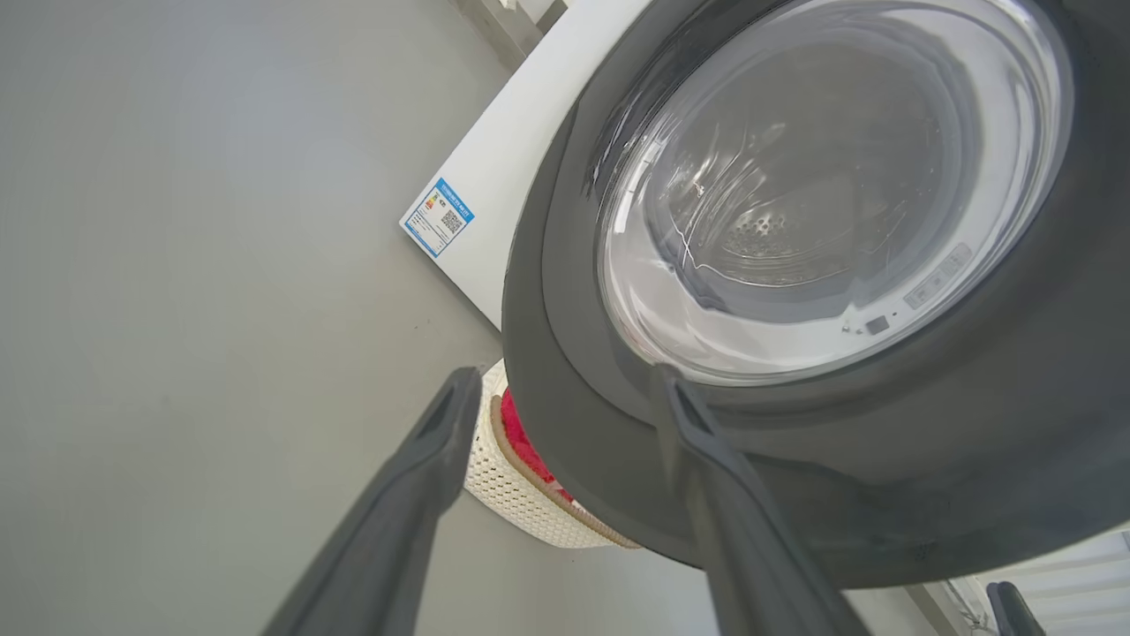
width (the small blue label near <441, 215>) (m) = 0.07
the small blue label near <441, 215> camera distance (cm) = 61
